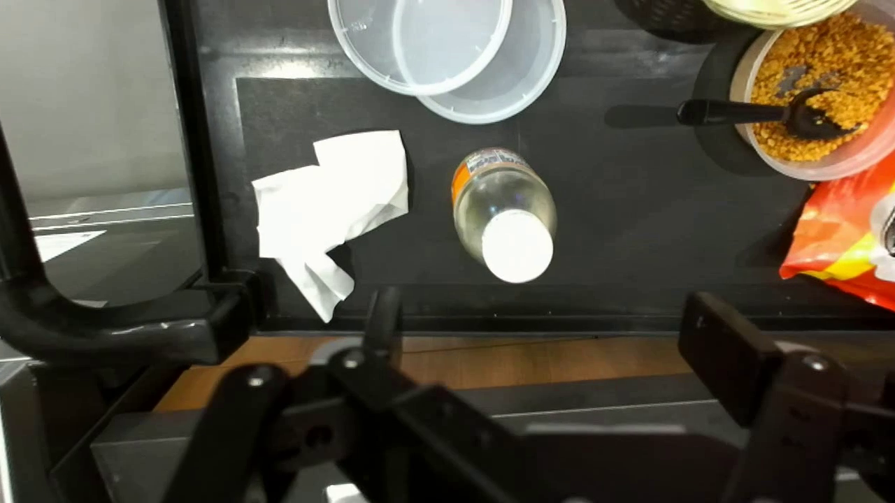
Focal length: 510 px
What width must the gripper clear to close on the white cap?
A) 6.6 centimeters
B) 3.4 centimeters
B

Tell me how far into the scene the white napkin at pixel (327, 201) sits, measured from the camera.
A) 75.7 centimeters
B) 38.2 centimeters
B

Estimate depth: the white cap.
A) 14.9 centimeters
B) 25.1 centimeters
B

